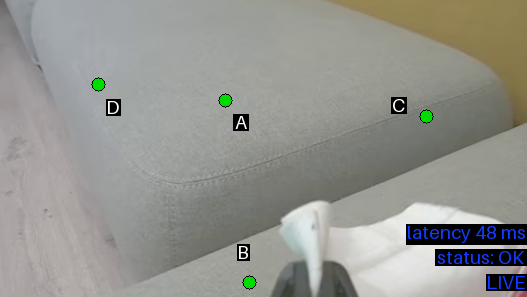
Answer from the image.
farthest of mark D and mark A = mark D
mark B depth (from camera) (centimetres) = 28.9
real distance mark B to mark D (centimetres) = 50.6
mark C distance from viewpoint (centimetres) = 57.8
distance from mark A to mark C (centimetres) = 25.3
